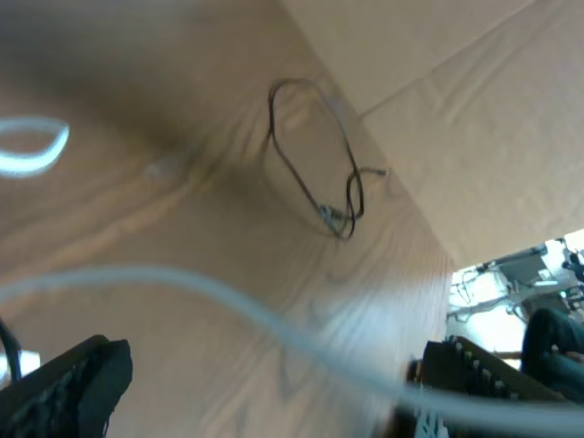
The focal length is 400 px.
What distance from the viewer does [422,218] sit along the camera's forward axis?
883mm

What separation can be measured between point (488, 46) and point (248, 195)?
514 millimetres

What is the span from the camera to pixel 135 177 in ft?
1.222

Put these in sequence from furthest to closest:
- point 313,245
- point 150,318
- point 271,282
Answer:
point 313,245 → point 271,282 → point 150,318

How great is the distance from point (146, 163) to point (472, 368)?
36.5 centimetres

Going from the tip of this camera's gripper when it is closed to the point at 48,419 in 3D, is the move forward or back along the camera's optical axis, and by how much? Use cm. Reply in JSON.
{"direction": "back", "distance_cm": 2.7}

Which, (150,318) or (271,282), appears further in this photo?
(271,282)

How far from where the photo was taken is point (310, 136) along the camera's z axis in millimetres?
660

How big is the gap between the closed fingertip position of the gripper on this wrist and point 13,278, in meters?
0.253

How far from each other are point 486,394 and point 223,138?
1.485 feet

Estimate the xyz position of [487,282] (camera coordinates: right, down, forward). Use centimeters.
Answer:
(163.9, 53.8, 336.2)

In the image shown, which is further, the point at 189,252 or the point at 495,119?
the point at 495,119

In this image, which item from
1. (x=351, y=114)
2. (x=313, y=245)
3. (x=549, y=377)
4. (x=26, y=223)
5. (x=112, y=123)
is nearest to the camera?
(x=26, y=223)

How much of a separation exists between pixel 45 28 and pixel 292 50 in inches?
18.41

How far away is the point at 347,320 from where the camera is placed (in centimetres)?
52.9

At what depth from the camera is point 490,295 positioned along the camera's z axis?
10.712 ft

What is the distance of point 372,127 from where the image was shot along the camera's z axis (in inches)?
32.78

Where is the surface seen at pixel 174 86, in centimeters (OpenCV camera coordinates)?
(-13.9, -15.6, 46.2)

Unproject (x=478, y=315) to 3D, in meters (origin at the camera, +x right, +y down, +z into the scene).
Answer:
(1.492, 0.775, 3.197)

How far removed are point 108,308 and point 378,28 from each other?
2.229 feet

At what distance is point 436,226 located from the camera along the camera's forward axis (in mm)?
883

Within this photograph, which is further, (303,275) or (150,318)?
(303,275)

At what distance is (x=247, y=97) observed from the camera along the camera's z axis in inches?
22.35

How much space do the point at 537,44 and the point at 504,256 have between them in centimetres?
41.7

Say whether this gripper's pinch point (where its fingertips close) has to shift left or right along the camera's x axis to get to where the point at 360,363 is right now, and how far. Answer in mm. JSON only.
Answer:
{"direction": "right", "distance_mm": 93}

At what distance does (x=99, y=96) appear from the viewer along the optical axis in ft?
1.235

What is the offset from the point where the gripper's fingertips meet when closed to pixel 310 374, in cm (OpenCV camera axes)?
(2.5, 13.9, 34.4)
